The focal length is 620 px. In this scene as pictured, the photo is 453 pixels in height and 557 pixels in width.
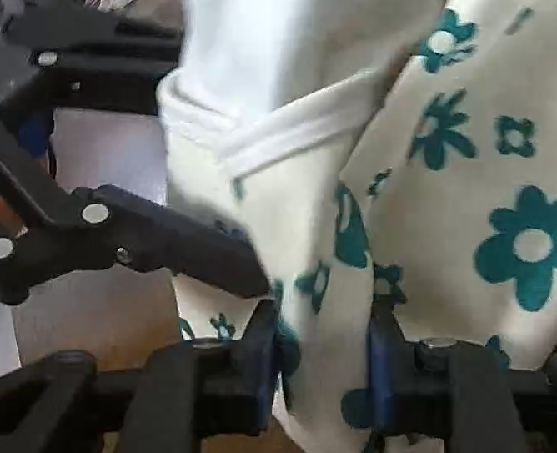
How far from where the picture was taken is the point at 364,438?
0.437 ft

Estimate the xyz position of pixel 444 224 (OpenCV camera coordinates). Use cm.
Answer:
(4.4, 0.0, 16.4)

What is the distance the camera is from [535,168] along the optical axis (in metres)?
0.156

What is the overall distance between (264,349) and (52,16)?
0.624ft

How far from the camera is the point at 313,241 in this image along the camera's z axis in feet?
0.451

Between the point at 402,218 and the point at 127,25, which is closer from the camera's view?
the point at 402,218

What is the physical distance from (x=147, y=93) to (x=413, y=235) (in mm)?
114

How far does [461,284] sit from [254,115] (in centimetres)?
6.9

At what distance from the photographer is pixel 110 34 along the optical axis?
233 mm

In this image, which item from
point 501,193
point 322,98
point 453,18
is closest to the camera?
point 322,98

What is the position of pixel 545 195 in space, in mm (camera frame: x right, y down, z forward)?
(70, -7, 152)

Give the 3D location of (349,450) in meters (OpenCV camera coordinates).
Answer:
(0.015, 0.050, 0.133)

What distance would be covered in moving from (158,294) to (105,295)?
2.46 inches

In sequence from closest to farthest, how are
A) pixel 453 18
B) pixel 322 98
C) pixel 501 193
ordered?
1. pixel 322 98
2. pixel 501 193
3. pixel 453 18

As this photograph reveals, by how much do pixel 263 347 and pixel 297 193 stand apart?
43 millimetres

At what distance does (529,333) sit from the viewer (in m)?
0.142

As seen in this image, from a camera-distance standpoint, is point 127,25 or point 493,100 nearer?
point 493,100

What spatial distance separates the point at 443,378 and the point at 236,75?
0.283ft

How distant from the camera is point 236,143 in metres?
0.147

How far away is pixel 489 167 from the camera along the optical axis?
0.530 feet

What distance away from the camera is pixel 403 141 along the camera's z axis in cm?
17.9

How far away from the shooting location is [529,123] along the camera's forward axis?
0.159 metres

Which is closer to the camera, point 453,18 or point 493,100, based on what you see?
point 493,100
